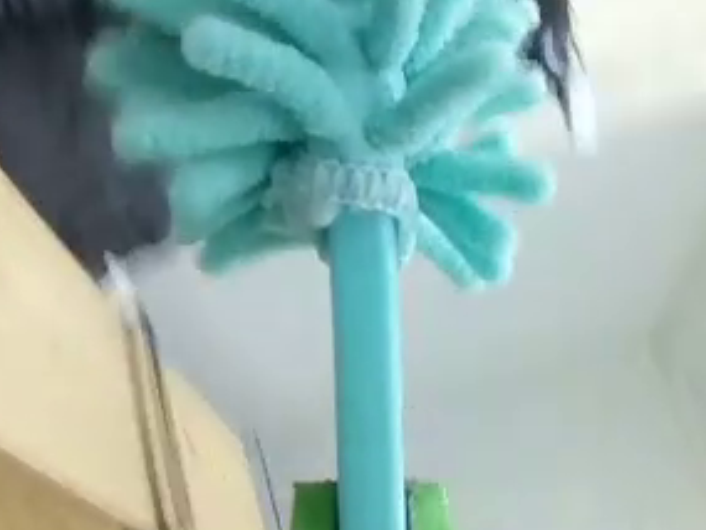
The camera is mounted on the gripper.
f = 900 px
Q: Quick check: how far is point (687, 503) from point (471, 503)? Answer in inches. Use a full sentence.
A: From point (687, 503) to point (471, 503) it is 34.1in.
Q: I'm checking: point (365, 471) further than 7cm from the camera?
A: Yes.
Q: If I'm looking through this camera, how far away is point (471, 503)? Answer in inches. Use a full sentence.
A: Point (471, 503) sits 137.6in from the camera.
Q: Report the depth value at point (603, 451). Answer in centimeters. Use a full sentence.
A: The estimated depth of point (603, 451) from the camera is 343.8cm.
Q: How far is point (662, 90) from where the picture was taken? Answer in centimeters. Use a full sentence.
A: Point (662, 90) sits 235.8cm from the camera.
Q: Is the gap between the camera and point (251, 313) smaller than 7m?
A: Yes.
